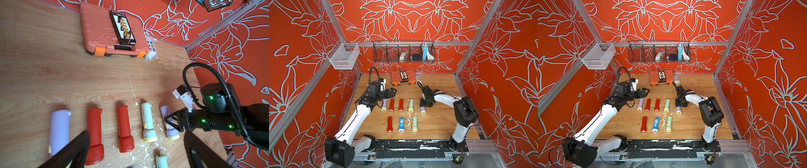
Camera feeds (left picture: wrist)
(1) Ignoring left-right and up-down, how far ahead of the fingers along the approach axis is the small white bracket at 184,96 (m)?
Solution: about 0.209m
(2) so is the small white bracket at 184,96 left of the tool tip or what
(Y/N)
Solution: N
